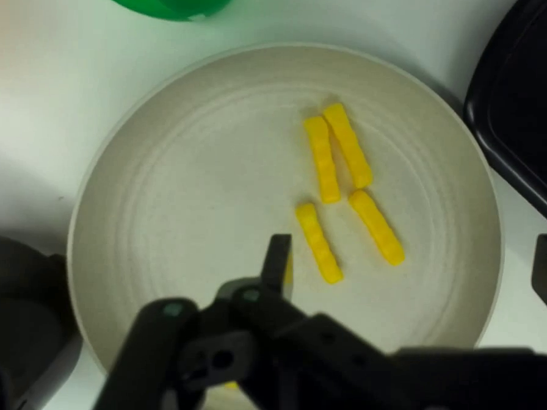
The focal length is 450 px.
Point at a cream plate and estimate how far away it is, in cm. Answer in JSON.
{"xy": [201, 180], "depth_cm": 26.5}
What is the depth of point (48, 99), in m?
0.250
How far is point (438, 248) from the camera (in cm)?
28.8
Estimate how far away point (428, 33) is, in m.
0.273
